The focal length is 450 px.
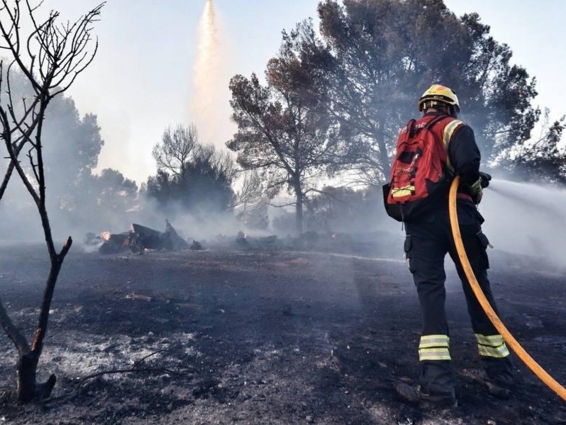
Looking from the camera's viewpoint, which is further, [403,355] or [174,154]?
[174,154]

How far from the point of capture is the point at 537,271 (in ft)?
35.8

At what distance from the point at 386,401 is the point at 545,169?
18.1 m

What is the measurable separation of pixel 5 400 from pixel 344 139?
1815 centimetres

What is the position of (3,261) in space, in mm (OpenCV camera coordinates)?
(-6290, 1104, 9851)

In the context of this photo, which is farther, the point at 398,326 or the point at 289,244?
the point at 289,244

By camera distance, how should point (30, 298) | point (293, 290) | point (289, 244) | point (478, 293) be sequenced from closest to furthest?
point (478, 293) → point (30, 298) → point (293, 290) → point (289, 244)

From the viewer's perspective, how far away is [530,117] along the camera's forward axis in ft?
60.0

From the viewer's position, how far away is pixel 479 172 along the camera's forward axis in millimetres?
3476

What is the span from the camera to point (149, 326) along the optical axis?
4340 millimetres

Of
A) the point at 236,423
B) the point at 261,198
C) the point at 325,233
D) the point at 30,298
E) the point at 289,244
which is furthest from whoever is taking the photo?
the point at 261,198

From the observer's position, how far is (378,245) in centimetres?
1641

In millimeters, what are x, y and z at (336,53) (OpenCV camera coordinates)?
(2282, -6796, 19330)

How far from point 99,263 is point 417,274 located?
313 inches

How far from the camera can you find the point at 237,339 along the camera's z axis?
4.07 meters

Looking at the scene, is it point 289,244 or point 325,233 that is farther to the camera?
point 325,233

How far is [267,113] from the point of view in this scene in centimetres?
2197

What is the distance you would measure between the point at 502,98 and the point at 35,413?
19.6 metres

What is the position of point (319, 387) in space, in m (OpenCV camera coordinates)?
(0.24, 1.18, 3.03)

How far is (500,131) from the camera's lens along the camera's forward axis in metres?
18.5

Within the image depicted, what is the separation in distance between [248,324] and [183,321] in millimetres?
683

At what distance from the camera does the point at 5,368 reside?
3.13 meters

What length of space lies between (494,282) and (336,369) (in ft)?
20.1
